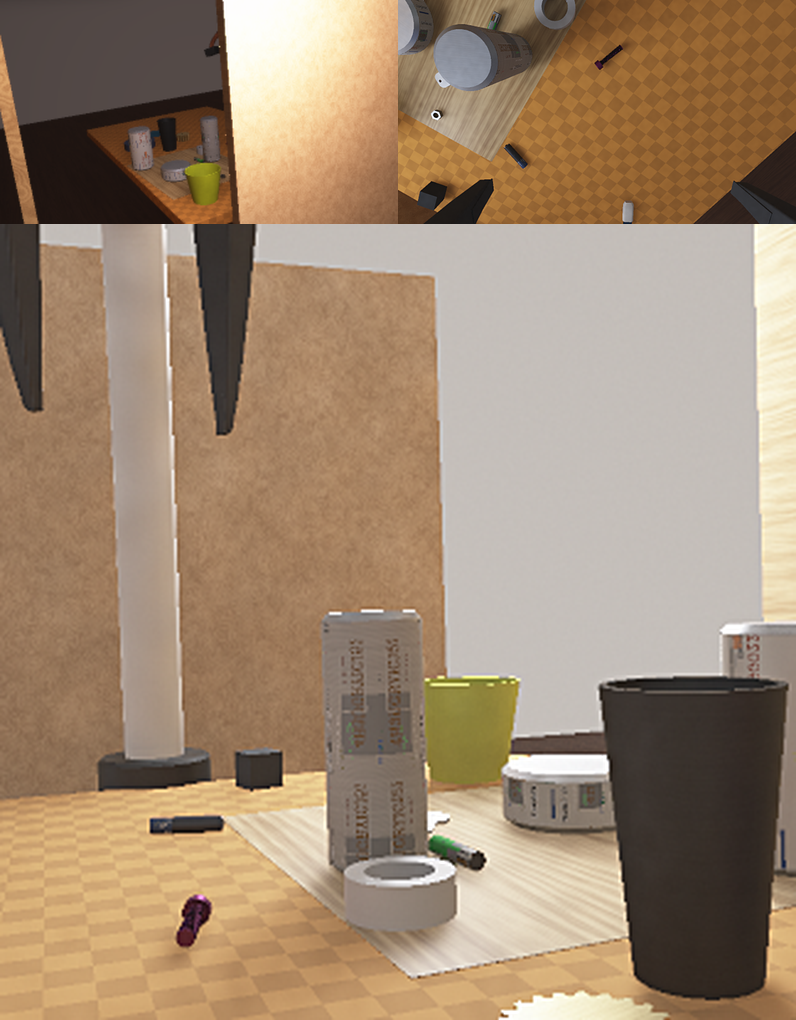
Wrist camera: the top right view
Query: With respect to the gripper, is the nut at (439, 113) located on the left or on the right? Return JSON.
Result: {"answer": "left"}
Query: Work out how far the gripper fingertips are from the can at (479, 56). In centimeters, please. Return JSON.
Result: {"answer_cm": 14}
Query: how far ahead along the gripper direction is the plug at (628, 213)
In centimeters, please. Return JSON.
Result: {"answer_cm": 21}
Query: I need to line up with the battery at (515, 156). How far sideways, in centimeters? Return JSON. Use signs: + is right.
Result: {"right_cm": -11}
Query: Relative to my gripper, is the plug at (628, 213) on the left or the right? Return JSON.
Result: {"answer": "right"}
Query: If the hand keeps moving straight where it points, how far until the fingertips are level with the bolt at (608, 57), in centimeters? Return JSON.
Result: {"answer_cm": 22}
